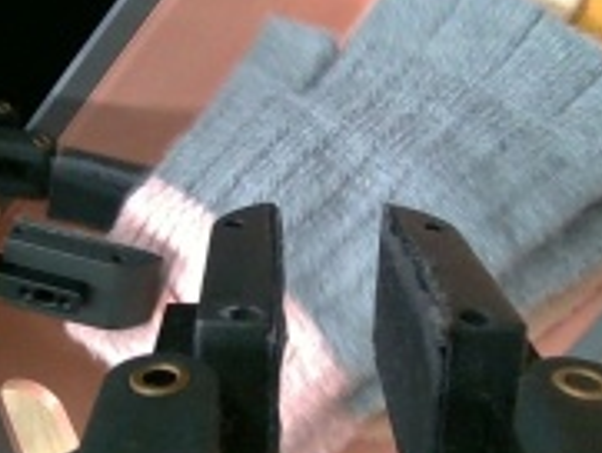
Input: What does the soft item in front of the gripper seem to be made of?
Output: It seems to be made of knitted yarn, perhaps wool or a similar fibre.
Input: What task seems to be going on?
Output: Picking up or handling a glove
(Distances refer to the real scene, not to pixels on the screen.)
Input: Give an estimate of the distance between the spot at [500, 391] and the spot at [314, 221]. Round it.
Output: It comes to 11 cm.
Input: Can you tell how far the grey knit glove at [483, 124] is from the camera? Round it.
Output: Roughly 18 cm.
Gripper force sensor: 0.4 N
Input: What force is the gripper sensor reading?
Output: 0.4 N
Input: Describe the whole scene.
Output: A grey knit glove with a pink cuff lies on a reddish-brown surface. Two black gripper jaws reach in from the bottom of the view, open over the glove. Another black mechanical part sits by the cuff on the left.
